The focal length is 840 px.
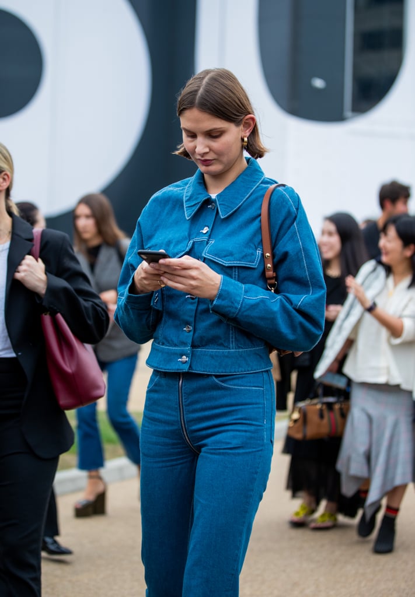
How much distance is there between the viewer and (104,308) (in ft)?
12.6

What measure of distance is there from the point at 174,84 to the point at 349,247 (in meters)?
13.0

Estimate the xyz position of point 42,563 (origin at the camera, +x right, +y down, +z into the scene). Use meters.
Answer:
(-1.05, 1.69, 5.39)

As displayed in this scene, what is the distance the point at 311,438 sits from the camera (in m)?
5.96

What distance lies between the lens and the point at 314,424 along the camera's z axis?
5980 millimetres

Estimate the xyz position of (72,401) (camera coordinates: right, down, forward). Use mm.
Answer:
(-579, 443, 3609)

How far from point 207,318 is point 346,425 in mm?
3479

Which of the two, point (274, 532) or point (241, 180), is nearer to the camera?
point (241, 180)

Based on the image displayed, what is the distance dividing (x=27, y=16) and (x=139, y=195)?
4286mm

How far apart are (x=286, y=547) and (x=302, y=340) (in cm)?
338

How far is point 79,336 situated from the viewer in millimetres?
3768

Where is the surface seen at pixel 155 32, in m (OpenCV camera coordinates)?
(-1.10, -5.67, 17.95)

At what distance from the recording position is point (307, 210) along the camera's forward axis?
1841 cm

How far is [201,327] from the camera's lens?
9.22 ft

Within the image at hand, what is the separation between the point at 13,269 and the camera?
3463mm

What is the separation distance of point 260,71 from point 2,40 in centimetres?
538

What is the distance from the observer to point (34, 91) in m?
15.9

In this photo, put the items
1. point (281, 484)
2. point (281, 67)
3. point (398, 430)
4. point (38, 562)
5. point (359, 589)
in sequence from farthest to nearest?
point (281, 67), point (281, 484), point (398, 430), point (359, 589), point (38, 562)

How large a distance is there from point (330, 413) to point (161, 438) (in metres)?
3.40

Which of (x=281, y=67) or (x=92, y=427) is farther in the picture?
(x=281, y=67)

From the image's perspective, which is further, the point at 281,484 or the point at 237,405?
the point at 281,484

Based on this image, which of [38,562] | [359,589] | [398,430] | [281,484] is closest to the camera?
[38,562]

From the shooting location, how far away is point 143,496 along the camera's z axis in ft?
9.50
